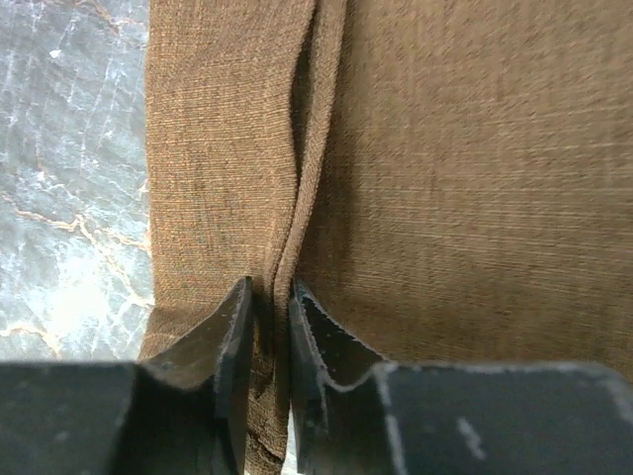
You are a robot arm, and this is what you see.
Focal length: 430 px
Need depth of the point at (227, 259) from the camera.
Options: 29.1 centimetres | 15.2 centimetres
15.2 centimetres

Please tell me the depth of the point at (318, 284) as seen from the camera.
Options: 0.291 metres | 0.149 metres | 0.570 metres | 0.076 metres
0.149 metres

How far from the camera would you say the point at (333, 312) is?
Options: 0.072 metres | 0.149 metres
0.149 metres

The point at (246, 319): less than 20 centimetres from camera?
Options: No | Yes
Yes

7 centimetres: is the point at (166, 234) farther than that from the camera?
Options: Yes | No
Yes

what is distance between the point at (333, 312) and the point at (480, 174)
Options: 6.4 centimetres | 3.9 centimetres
6.4 centimetres

